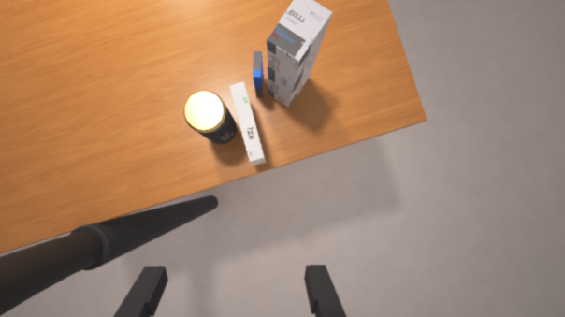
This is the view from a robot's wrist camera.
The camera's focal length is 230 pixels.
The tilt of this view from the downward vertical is 6 degrees.
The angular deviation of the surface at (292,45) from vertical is 90 degrees.
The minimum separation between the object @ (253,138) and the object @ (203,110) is 1.2 cm.
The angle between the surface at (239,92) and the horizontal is 0 degrees.
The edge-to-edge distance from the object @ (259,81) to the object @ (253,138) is 1.6 cm.
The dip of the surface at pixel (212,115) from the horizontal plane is 0 degrees.
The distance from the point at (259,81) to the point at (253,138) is 10.1 cm.
